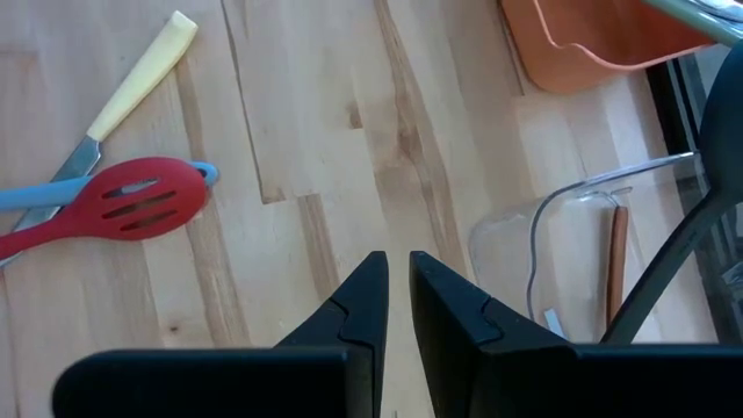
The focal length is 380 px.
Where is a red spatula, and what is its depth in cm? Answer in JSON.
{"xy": [143, 197], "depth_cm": 25.0}
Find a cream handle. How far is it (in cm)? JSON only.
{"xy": [166, 50], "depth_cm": 27.3}
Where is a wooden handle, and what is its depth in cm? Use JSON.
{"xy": [618, 250], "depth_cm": 31.6}
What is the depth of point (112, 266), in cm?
26.4
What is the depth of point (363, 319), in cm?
6.7
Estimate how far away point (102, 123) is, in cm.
26.4
